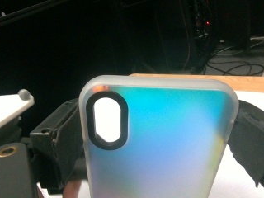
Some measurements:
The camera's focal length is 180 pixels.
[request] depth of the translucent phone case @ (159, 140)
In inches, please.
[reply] 3.2 inches.
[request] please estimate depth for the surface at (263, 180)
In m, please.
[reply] 0.069 metres.
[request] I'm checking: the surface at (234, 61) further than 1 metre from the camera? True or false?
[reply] True.
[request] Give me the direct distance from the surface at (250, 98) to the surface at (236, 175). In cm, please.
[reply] 18.8 centimetres.
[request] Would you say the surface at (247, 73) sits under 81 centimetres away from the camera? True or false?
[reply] False.
